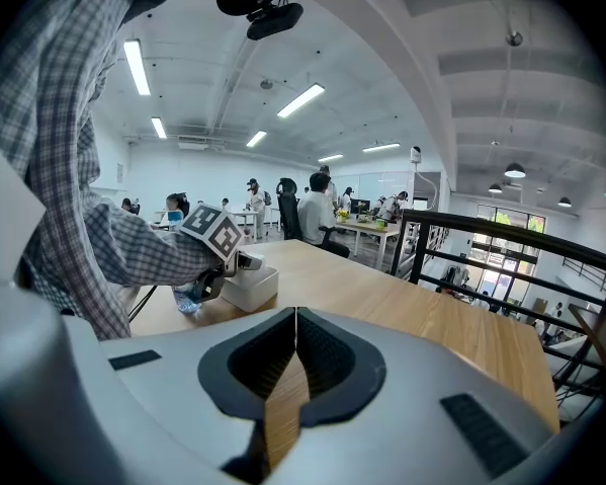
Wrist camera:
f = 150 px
<question>Is the spot at pixel (392, 189) nearer the camera than the spot at pixel (319, 214), or is it the reverse?</question>
<answer>The spot at pixel (319, 214).</answer>
<question>Is the spot at pixel (288, 124) nearer the camera than the spot at pixel (363, 167), or is it the reverse?</question>
<answer>The spot at pixel (288, 124).</answer>
<question>Is the spot at pixel (260, 301) nearer the camera than the spot at pixel (333, 135), or is it the reverse?</question>
<answer>The spot at pixel (260, 301).</answer>
<question>Please tell me the depth of the spot at pixel (156, 277) as seen from the camera.</question>
<answer>0.5 feet.</answer>
